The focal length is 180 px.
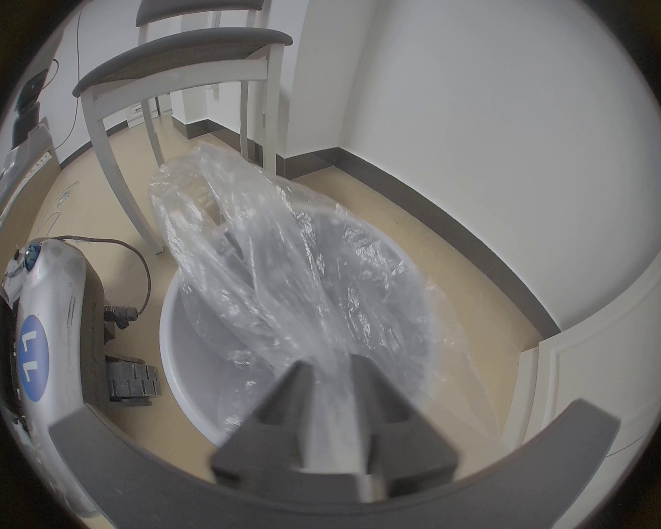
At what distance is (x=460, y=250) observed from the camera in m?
0.596

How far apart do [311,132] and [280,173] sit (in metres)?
0.187

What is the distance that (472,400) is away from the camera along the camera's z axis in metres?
0.302

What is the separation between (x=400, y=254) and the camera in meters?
0.162

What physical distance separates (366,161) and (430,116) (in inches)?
11.83

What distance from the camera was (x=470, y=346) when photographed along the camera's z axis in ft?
1.275

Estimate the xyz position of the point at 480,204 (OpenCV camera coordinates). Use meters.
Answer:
(0.501, -0.200, 0.467)

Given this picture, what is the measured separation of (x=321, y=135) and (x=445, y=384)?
86.5 cm

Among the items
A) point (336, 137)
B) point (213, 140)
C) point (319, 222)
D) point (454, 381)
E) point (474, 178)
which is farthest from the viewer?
point (213, 140)

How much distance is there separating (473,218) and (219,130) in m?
1.276

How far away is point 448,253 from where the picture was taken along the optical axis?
1.911 feet

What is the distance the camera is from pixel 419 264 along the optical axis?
20.30 inches

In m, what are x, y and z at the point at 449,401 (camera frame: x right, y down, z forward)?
(0.275, 0.313, 0.300)

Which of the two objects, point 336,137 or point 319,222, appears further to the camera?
point 336,137

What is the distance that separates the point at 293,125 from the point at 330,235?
1.696 feet

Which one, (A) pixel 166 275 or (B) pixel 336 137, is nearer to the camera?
(A) pixel 166 275

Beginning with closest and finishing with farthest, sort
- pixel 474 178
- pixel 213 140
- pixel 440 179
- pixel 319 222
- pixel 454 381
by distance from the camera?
pixel 319 222 < pixel 454 381 < pixel 474 178 < pixel 440 179 < pixel 213 140

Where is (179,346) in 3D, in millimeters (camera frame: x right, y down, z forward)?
(-108, 59, 98)

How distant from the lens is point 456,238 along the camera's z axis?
0.583 metres

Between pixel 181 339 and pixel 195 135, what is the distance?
51.68 inches

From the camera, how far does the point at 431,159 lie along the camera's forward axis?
498 mm

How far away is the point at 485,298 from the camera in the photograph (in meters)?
0.501

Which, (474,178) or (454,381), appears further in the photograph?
(474,178)
